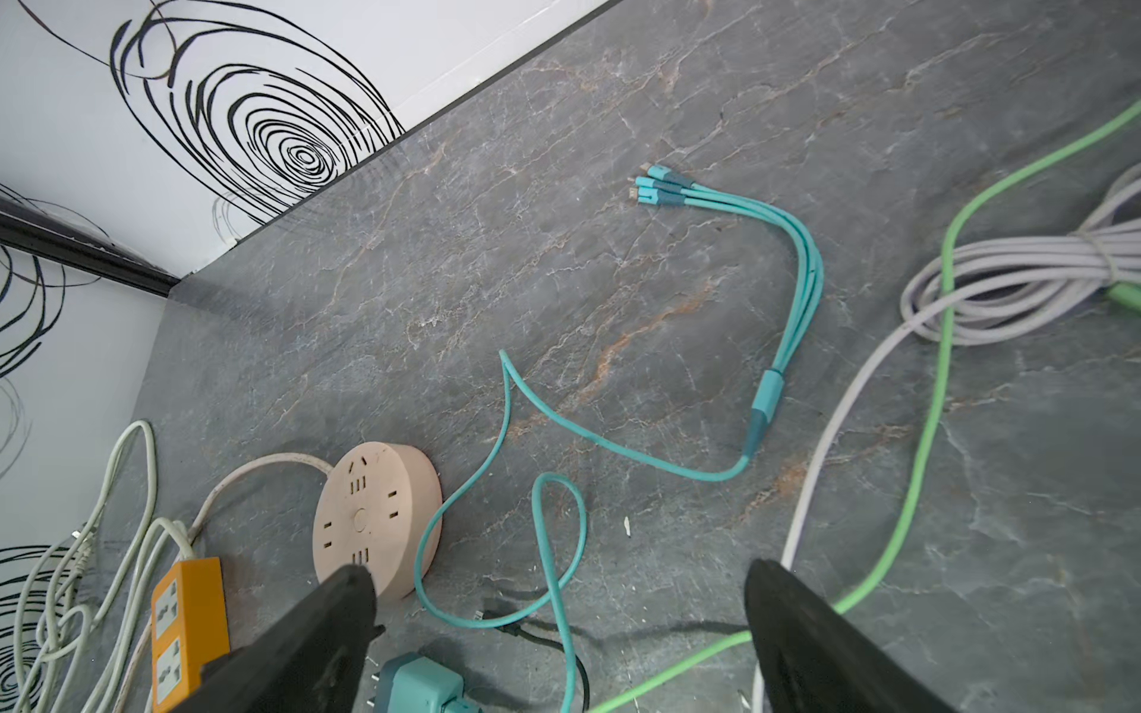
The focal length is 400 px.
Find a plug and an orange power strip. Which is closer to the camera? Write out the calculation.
Plug: pixel (426, 681), depth ≈ 22.4 cm
Orange power strip: pixel (185, 623), depth ≈ 33.7 cm
Compare the depths: 22.4 < 33.7
Answer: plug
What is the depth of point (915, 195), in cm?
19.5
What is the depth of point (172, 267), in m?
0.709
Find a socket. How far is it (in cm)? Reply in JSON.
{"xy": [370, 519], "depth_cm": 27.0}
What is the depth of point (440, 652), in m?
0.249
